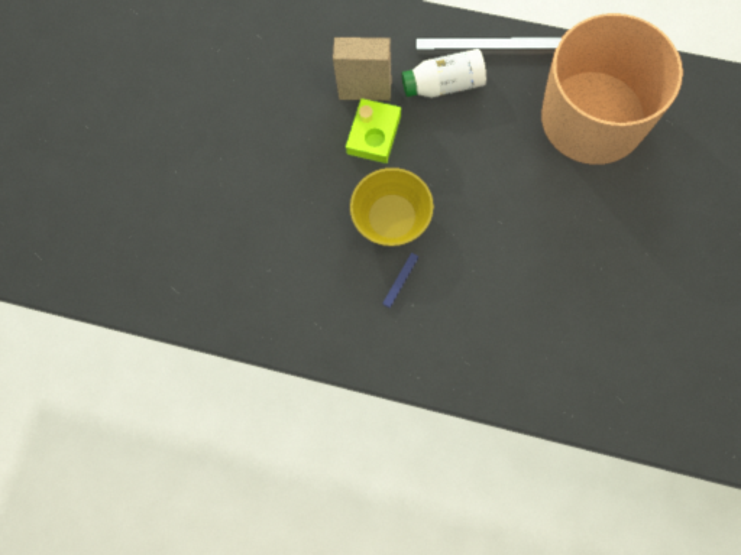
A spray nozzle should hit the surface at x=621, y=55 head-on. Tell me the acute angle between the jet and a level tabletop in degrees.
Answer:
4
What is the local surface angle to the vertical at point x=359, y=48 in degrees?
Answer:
90
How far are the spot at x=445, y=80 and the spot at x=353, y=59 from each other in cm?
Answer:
12
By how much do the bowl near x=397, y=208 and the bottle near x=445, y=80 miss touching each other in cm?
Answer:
10
